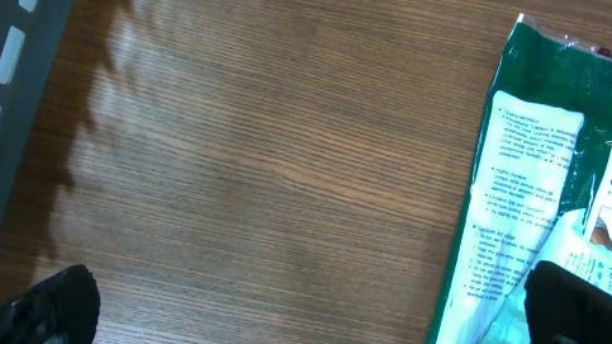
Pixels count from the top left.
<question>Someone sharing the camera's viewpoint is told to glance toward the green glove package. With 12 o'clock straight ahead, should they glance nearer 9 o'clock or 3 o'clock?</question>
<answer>3 o'clock.</answer>
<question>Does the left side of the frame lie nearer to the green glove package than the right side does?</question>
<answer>No.</answer>
